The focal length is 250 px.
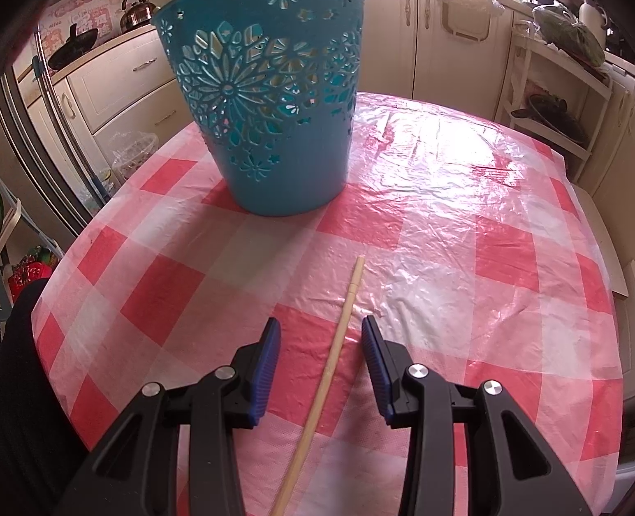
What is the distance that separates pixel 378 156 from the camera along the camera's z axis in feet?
0.708

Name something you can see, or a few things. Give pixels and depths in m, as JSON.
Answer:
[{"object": "pink checked tablecloth", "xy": [466, 243], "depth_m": 0.152}]

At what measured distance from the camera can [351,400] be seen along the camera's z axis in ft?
0.346

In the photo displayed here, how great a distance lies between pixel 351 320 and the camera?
0.130 metres

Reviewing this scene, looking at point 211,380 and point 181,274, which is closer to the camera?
point 211,380

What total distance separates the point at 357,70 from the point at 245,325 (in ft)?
0.533

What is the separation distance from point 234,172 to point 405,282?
0.418ft

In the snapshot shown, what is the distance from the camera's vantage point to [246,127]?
0.118 m

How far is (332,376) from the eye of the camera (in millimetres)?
113

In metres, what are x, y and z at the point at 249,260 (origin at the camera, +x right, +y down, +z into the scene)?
(-0.044, 0.002, 0.160)

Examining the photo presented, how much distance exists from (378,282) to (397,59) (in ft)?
3.482

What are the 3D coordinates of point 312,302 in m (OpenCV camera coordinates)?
(-0.003, 0.025, 0.139)

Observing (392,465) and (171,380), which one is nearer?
(392,465)

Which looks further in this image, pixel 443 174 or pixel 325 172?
pixel 443 174

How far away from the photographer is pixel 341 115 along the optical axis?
13.2 cm

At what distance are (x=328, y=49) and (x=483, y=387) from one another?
15.5cm

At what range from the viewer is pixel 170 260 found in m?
0.165

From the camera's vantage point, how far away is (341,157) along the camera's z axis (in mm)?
163
